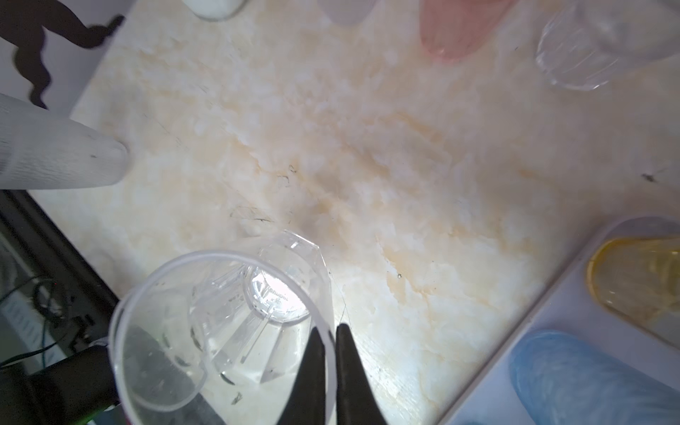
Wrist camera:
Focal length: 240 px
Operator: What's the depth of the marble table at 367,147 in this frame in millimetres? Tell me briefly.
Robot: About 231 mm from the camera.
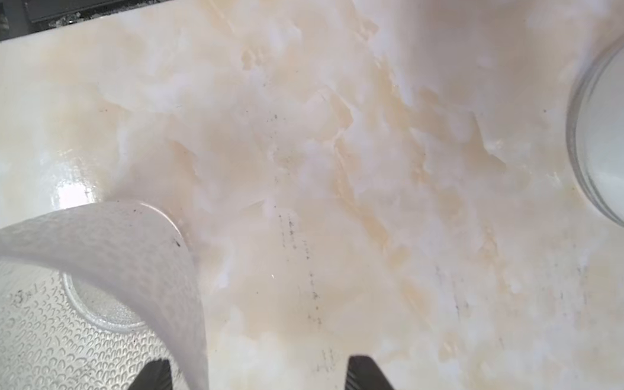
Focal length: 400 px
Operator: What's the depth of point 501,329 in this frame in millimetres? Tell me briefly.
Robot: About 198 mm from the camera.
